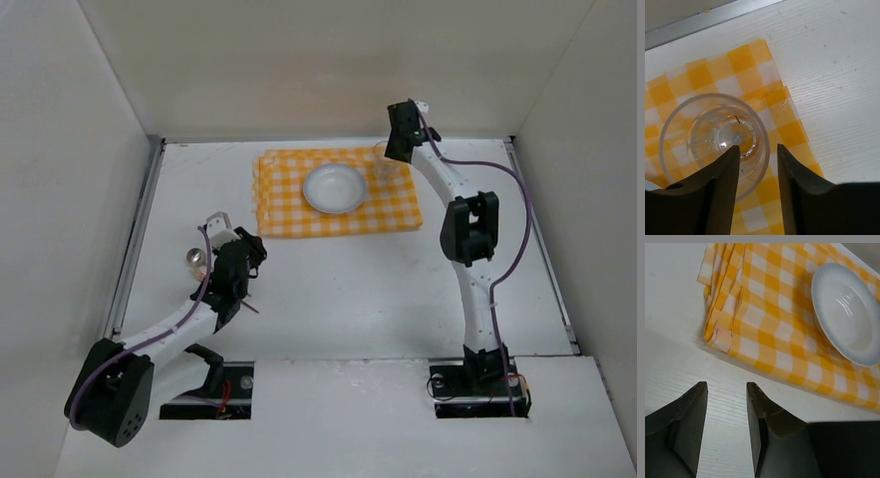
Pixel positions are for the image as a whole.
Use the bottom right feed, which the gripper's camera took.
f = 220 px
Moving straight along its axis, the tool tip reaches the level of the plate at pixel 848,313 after 0.228 metres.
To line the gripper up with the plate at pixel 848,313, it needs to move 0.202 metres to the right.
